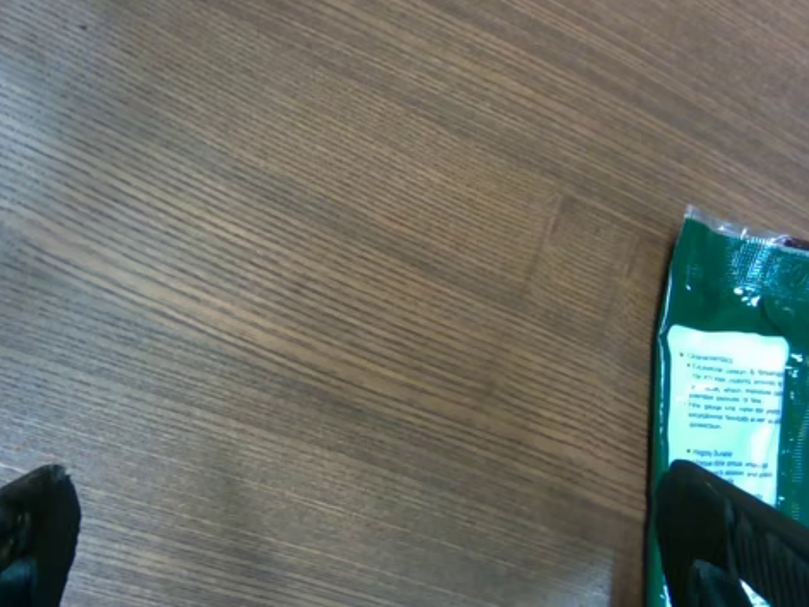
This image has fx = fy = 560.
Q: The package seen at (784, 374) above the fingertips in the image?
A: Yes.
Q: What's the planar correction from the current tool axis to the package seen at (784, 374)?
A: The alignment correction needed for the package seen at (784, 374) in the gripper's own frame is 6.4 inches right and 1.9 inches down.
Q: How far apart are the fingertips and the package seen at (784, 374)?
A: Right now, the package seen at (784, 374) is 8.0 inches from the gripper tips.
